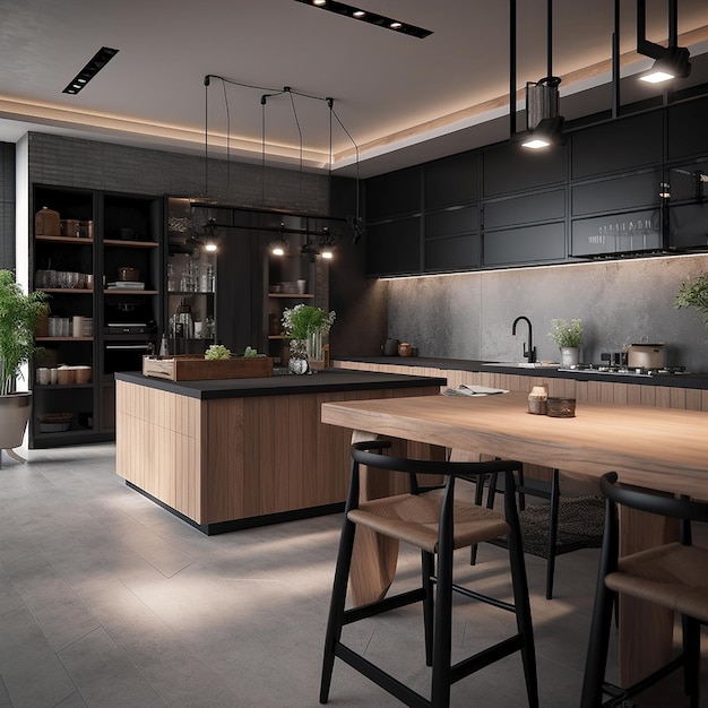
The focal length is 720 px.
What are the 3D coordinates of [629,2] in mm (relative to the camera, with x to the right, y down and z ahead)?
(1607, -2050, 4223)

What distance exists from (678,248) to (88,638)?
4.42 m

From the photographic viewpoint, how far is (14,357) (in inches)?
239

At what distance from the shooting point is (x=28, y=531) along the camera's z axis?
165 inches

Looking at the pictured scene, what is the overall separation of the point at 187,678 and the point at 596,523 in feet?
8.55

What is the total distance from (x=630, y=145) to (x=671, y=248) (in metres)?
0.87

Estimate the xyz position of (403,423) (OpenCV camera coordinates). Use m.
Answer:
(0.18, 0.26, 2.70)

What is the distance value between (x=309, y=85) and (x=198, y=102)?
44.1 inches

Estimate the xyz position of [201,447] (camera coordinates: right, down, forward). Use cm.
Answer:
(-85, 52, 405)

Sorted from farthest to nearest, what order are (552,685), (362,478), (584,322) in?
(584,322) → (362,478) → (552,685)

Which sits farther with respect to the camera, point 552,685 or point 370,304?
point 370,304

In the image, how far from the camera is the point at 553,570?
10.6 ft

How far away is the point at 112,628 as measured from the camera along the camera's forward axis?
2.86 meters

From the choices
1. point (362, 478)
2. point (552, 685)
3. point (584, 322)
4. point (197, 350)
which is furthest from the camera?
point (197, 350)

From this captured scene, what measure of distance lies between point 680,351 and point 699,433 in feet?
11.5

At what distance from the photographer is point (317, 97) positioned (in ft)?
20.1

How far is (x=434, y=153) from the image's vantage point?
23.2 feet

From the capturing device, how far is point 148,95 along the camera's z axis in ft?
20.2

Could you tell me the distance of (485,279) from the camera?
7281mm

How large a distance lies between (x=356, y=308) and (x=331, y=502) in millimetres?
4023

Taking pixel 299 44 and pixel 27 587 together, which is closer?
pixel 27 587

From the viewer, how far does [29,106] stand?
6.43 meters

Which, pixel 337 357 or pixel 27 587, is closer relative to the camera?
pixel 27 587
